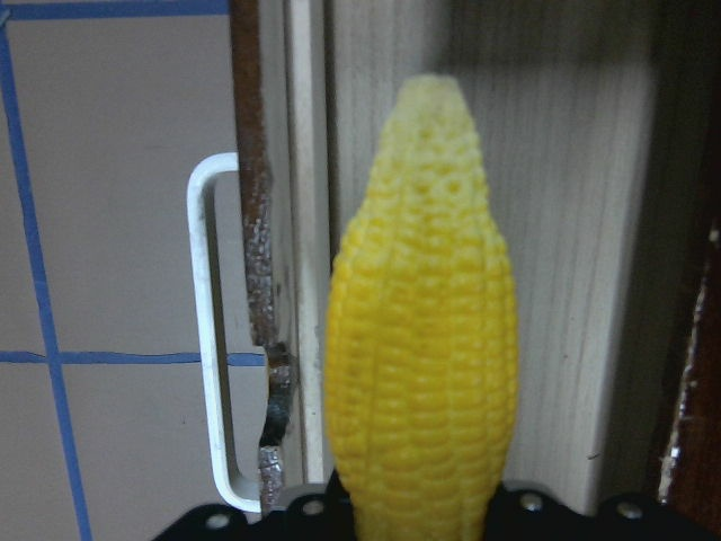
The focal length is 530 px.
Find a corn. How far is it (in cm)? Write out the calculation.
Location: (421, 340)
Edges: (329, 308), (515, 308)
Apparent size = 515 − 329 = 186 px
Actual size ≈ 4.1 cm
Depth = focal length × actual size ÷ apparent size = 530 × 4.1 ÷ 186 = 11.7 cm
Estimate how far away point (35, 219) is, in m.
0.379
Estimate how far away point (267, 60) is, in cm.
14.2
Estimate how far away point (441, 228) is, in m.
0.108
